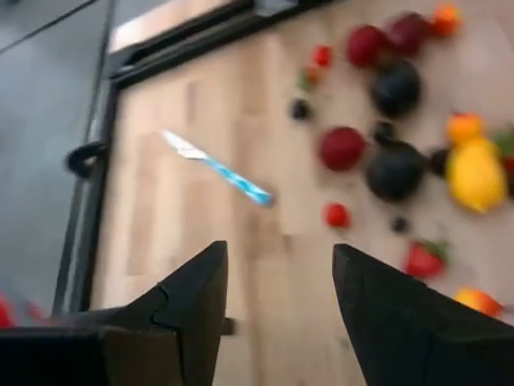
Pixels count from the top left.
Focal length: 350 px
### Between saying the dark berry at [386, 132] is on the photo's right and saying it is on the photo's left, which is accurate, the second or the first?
The first

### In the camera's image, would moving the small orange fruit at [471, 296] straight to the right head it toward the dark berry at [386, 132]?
No

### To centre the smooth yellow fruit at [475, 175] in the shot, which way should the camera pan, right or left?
Right

